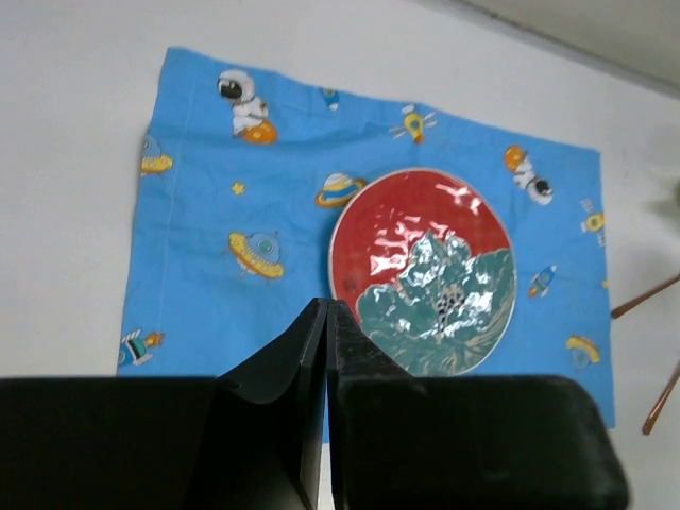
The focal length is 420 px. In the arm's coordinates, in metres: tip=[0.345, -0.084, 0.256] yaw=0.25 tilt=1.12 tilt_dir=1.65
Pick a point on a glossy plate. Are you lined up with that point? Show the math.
Glossy plate: pixel (424, 271)
Going straight down, the gripper lands at: (250, 329)
Gap right in the image ≈ 0.175 m
Gap up in the image ≈ 0.060 m
Image right, in the arm's axes = (cos(yaw), sin(yaw)) = (cos(0.25), sin(0.25)) = (0.969, 0.247)
Image up, in the arm's axes = (-sin(yaw), cos(yaw)) = (-0.247, 0.969)
Move = gap right * image right + gap up * image up = 0.175 * (0.969, 0.247) + 0.060 * (-0.247, 0.969) = (0.155, 0.101) m
Target = tip + move = (0.345, -0.084) + (0.155, 0.101) = (0.500, 0.017) m
Distance to move = sqrt(0.155^2 + 0.101^2) = 0.185 m
Lined up (within 0.02 m)? 0.185 >= 0.02, so no
